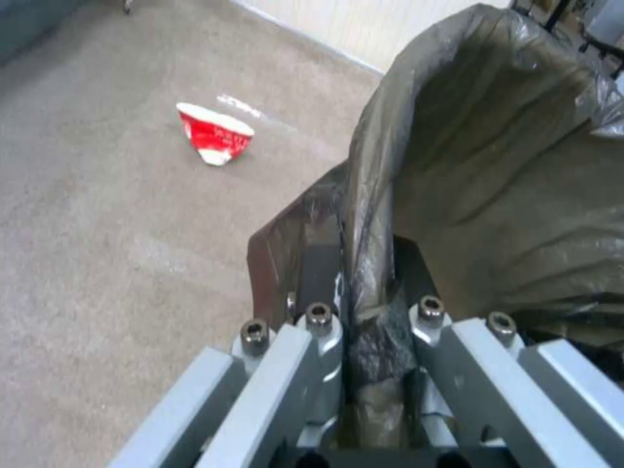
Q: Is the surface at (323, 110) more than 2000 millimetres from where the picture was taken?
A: no
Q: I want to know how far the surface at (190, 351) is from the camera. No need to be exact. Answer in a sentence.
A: The camera is 505 millimetres from the surface at (190, 351).
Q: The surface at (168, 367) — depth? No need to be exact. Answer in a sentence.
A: Its depth is about 481 millimetres.
